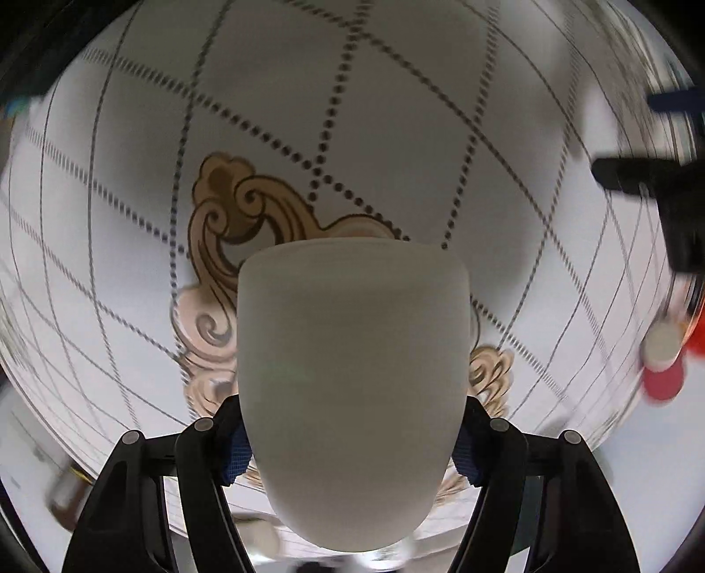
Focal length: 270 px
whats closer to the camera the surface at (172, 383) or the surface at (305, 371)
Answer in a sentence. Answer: Of the surface at (172, 383) and the surface at (305, 371), nearest the camera position is the surface at (305, 371).
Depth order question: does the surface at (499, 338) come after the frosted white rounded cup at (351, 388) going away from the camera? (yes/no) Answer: Yes
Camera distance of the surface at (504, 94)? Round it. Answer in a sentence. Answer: By my estimate, the surface at (504, 94) is 0.09 m from the camera.
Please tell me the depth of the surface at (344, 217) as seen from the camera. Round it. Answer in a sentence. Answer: The camera is separated from the surface at (344, 217) by 0.11 m.
